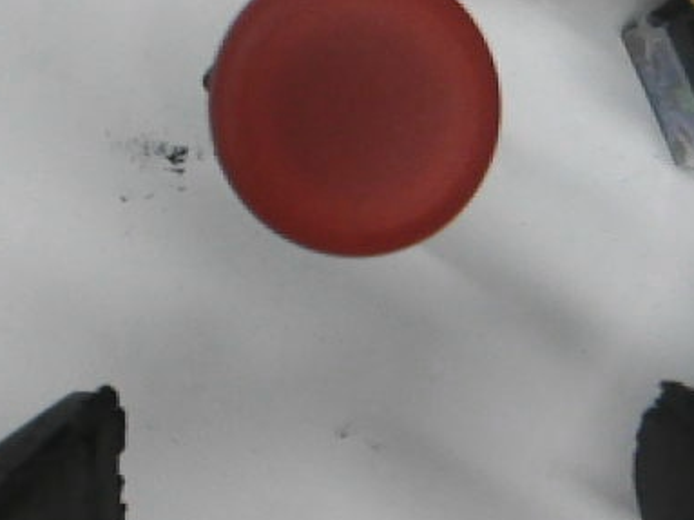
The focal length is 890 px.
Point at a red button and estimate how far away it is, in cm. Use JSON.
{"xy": [356, 86], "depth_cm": 11.4}
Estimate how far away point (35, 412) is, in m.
0.194
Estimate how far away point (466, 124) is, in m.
0.116
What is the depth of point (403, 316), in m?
0.198
